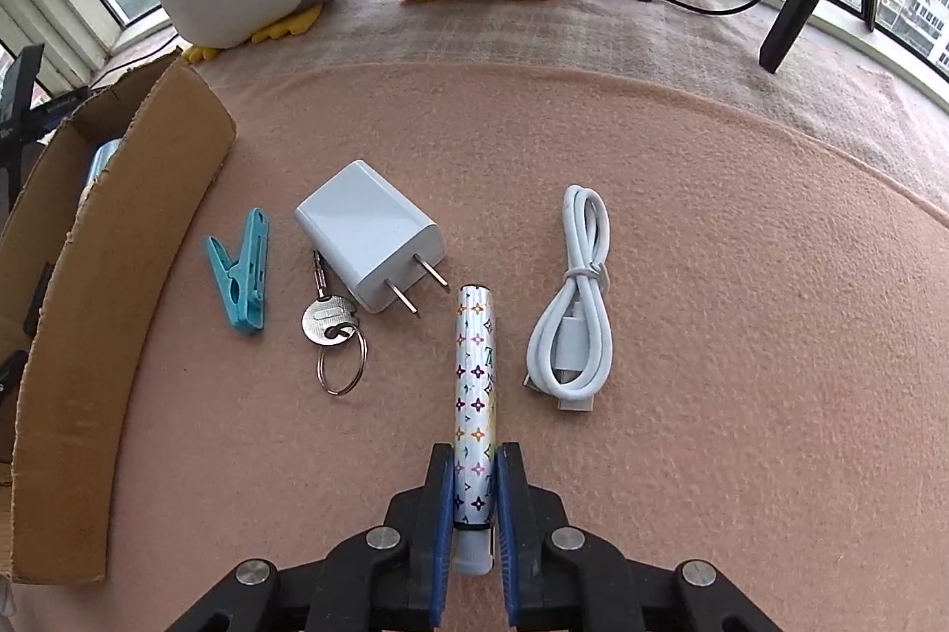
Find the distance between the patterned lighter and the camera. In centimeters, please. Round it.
12
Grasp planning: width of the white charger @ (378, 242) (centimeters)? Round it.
3
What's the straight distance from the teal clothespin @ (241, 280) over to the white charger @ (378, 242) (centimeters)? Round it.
6
